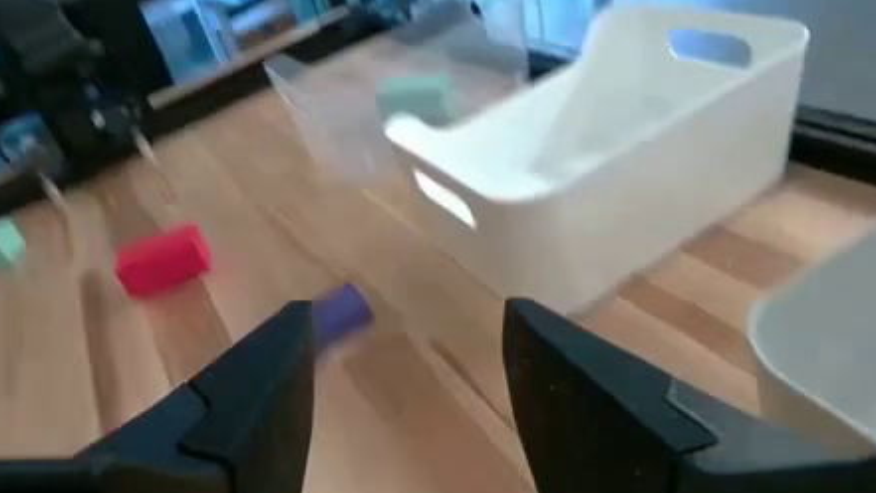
Input: From what you can see, is the solid red block at (165, 259) narrow enough to fit between fingers opened to 3 inches?
Output: Yes
Input: Keeping the white bin at (592, 169) where it is, which way must the solid red block at (165, 259) be moved to reach it, right or left?
Output: Right
Input: would the solid red block at (165, 259) travel farther from the camera or closer to it on its way to the white bin at (592, 169)?
Output: Closer
